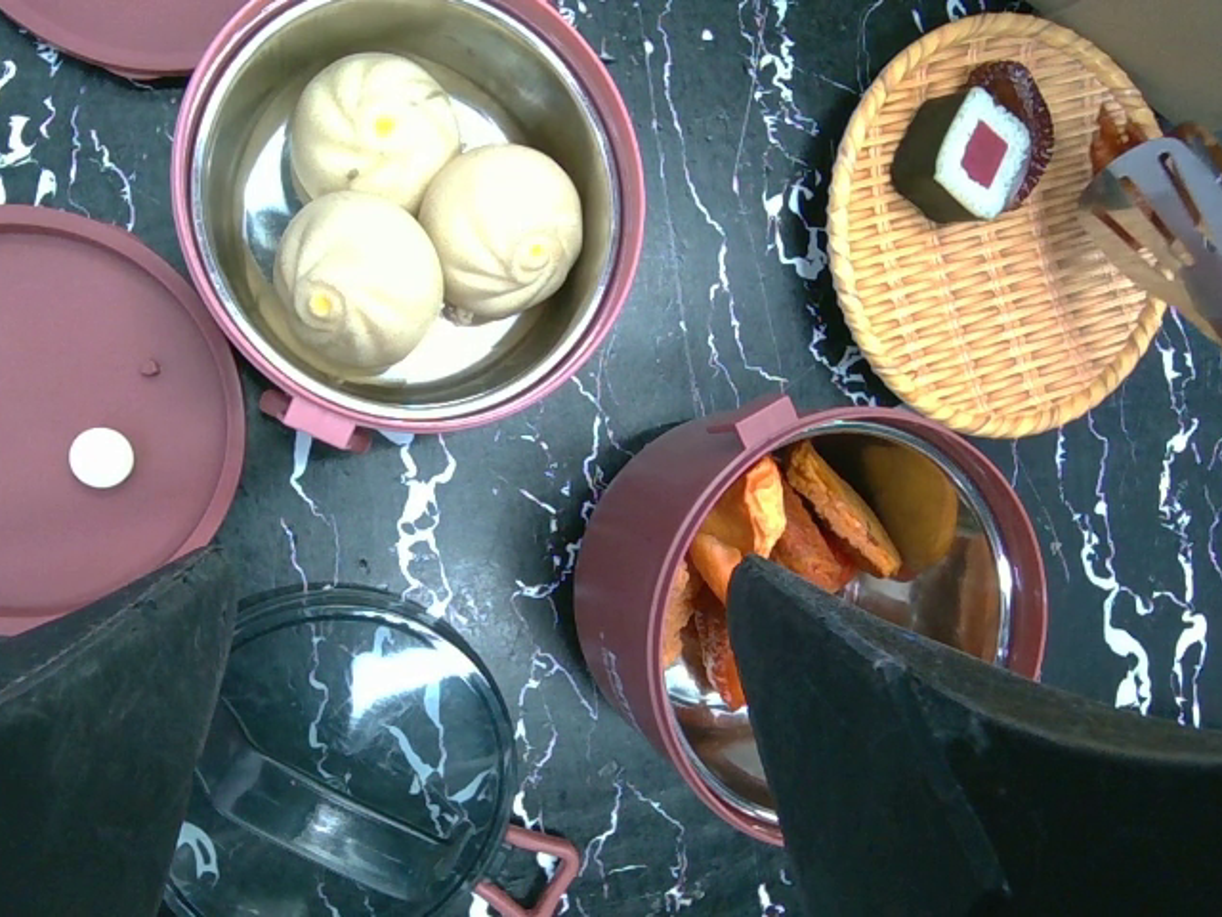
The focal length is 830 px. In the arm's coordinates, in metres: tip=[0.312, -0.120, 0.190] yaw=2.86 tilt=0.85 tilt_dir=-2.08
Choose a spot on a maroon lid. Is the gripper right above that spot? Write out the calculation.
Maroon lid: at (144, 39)
Where the gripper would land: (372, 489)
Error right in the picture ~ -0.078 m
Error up in the picture ~ 0.159 m
Picture right, in the arm's axes = (cos(yaw), sin(yaw)) = (cos(2.86), sin(2.86)) = (-0.961, 0.278)
Picture up, in the arm's axes = (-sin(yaw), cos(yaw)) = (-0.278, -0.961)
Move = error right * picture right + error up * picture up = -0.078 * (-0.961, 0.278) + 0.159 * (-0.278, -0.961) = (0.031, -0.174) m
New position = tip + move = (0.312, -0.120) + (0.031, -0.174) = (0.343, -0.294) m
Distance to move = sqrt(0.031**2 + (-0.174)**2) = 0.177 m
Lined up (within 0.02 m)? 0.177 >= 0.02, so no
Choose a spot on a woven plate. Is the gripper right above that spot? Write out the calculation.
Woven plate: at (1003, 325)
Where the gripper would land: (372, 489)
Error right in the picture ~ 0.280 m
Error up in the picture ~ 0.069 m
Picture right, in the arm's axes = (cos(yaw), sin(yaw)) = (cos(2.86), sin(2.86)) = (-0.961, 0.278)
Picture up, in the arm's axes = (-sin(yaw), cos(yaw)) = (-0.278, -0.961)
Move = error right * picture right + error up * picture up = 0.280 * (-0.961, 0.278) + 0.069 * (-0.278, -0.961) = (-0.288, 0.012) m
New position = tip + move = (0.312, -0.120) + (-0.288, 0.012) = (0.024, -0.108) m
Distance to move = sqrt((-0.288)**2 + 0.012**2) = 0.288 m
Lined up (within 0.02 m)? 0.288 >= 0.02, so no
